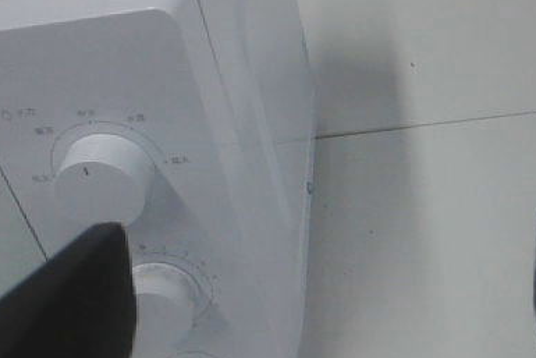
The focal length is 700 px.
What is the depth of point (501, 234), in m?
0.461
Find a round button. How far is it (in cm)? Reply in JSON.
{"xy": [169, 294], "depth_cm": 31.1}
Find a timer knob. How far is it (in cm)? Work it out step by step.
Location: (106, 173)
Edge pixels: (60, 166), (146, 194)
Apparent span = √((146 − 60)² + (194 − 166)²) = 90 px
Real span ≈ 3.4 cm
Distance = focal length × real span / apparent span = 700 × 3.4 / 90 = 26.4 cm
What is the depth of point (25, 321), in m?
0.083
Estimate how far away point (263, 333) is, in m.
0.347
